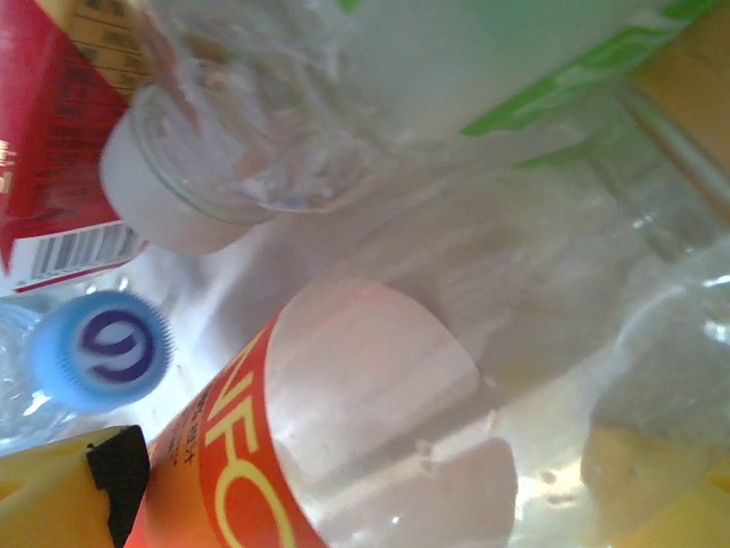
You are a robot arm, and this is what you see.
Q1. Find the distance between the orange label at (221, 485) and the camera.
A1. 3 inches

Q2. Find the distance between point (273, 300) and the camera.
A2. 5 inches

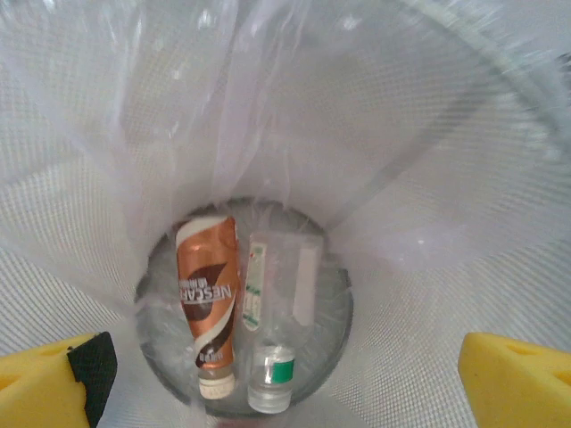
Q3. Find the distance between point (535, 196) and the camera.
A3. 5 inches

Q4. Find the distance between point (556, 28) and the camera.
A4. 12 inches

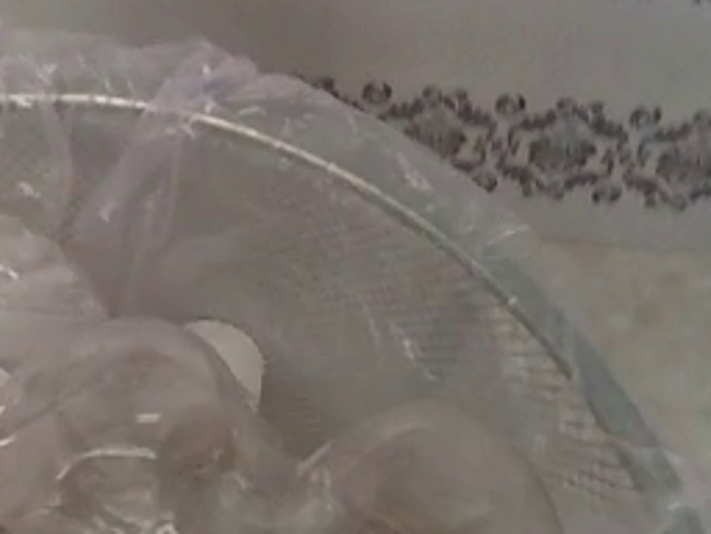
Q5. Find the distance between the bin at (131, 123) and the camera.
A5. 10 inches

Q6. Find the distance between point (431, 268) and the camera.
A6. 10 inches

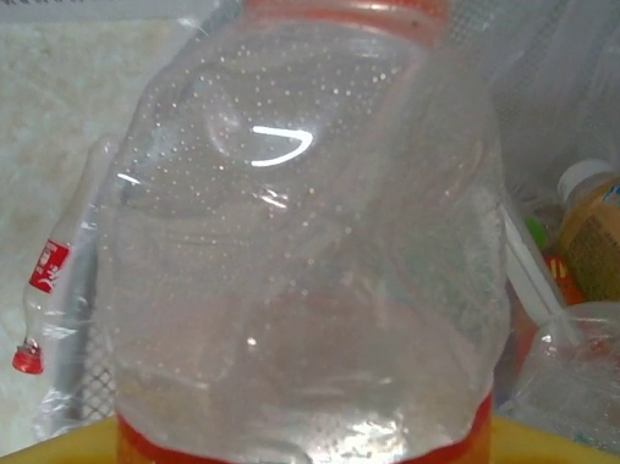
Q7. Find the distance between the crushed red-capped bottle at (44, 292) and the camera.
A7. 17 inches

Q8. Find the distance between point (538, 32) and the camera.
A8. 7 inches

